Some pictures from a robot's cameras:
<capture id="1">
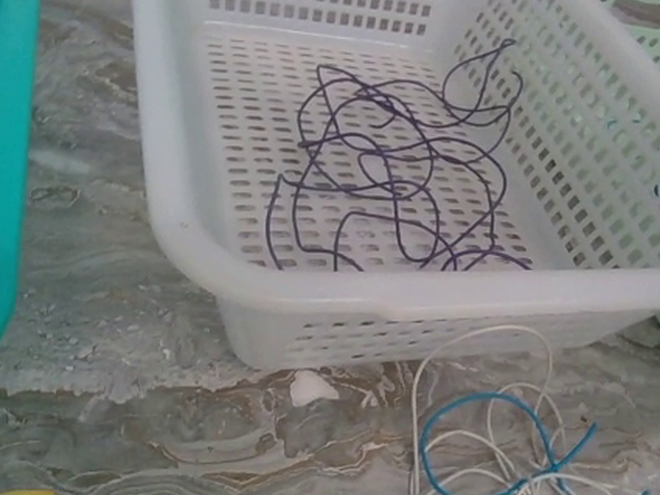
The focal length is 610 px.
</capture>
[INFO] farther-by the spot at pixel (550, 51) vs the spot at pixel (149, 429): 144 mm
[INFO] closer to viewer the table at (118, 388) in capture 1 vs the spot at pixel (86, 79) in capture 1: The table at (118, 388) in capture 1
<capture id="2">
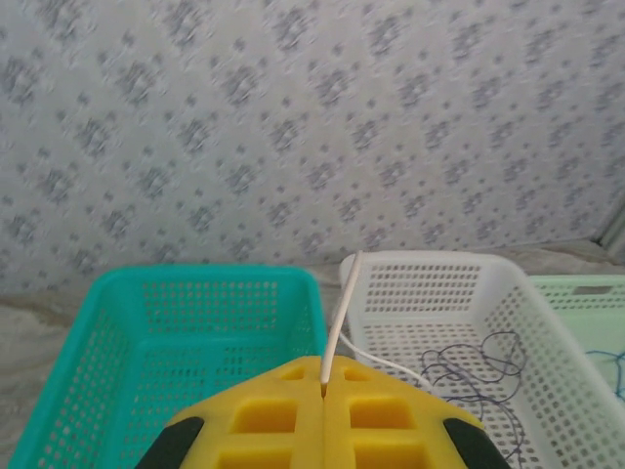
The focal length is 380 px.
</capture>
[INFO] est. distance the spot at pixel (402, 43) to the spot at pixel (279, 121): 181 mm
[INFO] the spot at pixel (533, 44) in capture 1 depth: 399 mm
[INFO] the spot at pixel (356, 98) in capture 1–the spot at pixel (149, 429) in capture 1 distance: 260 mm
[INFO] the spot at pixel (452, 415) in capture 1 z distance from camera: 275 mm
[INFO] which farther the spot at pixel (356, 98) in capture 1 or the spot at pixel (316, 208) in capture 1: The spot at pixel (356, 98) in capture 1
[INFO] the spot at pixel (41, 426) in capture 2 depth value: 312 mm
